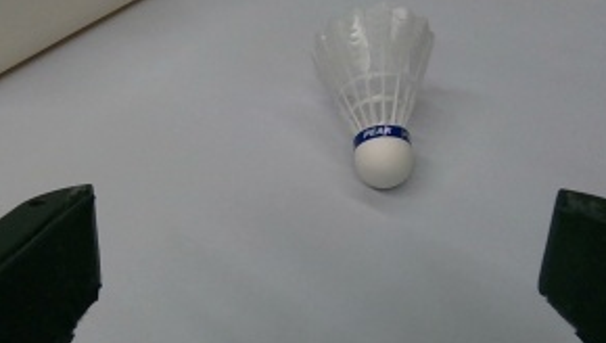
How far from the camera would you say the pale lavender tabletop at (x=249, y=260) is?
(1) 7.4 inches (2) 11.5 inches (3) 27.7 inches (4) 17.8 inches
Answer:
1
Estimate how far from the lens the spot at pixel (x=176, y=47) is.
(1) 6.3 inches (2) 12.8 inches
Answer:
2
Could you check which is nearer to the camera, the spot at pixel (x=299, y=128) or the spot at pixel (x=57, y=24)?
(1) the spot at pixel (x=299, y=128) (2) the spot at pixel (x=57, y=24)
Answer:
1
